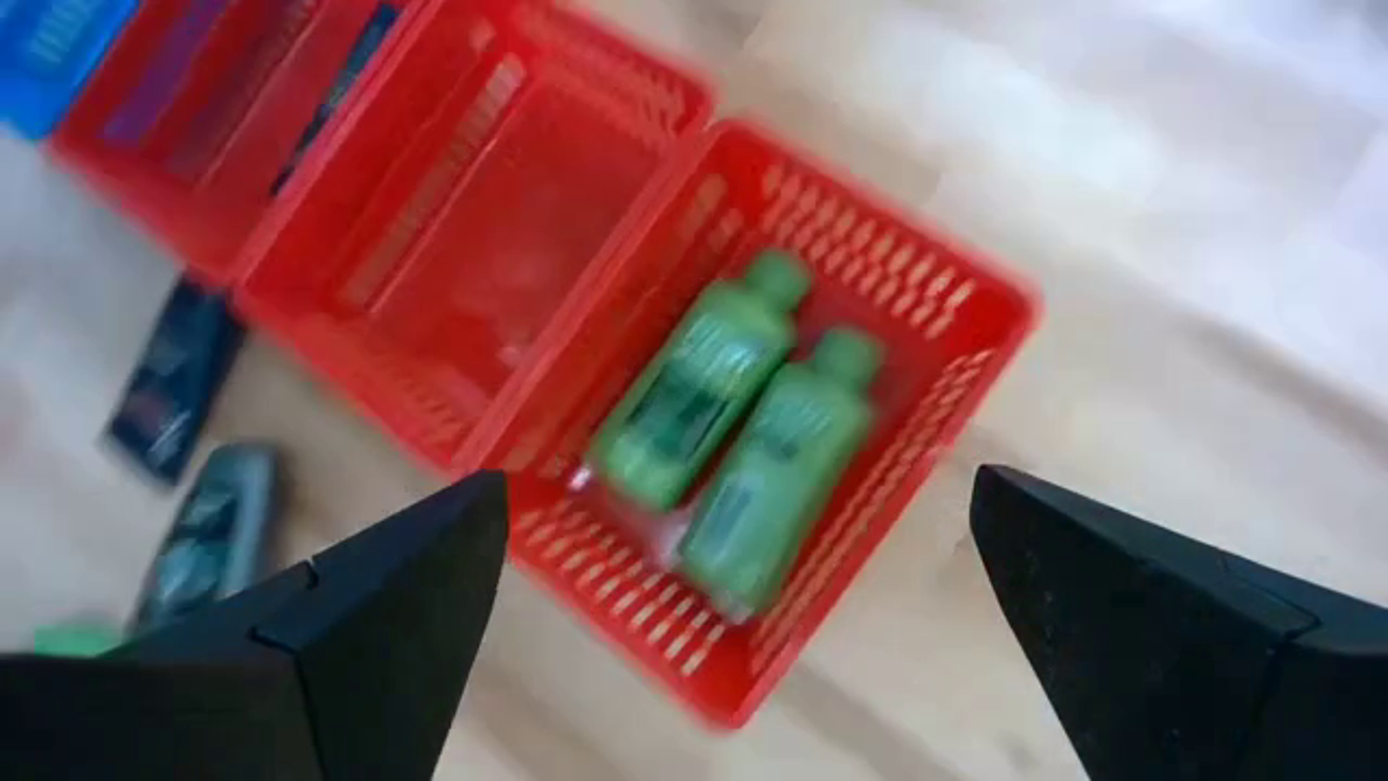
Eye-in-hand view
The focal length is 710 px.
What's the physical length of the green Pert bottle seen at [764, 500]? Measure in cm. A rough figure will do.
10 cm
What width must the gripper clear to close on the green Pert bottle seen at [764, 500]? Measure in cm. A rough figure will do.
3 cm
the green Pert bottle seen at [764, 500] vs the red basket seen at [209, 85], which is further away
the red basket
